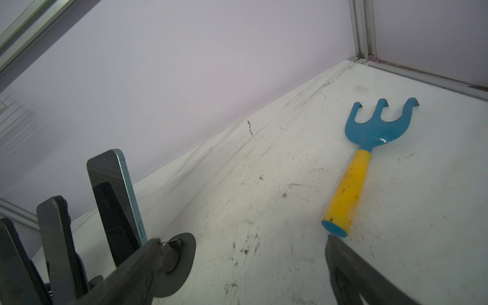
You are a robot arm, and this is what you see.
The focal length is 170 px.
Operator: Which side of the phone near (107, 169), left or right in the camera view, faces away from the yellow handle?
Robot: left
Operator: Suppose the phone and the yellow handle trade spots. Would the phone then be the one farther right in the image?
Robot: yes
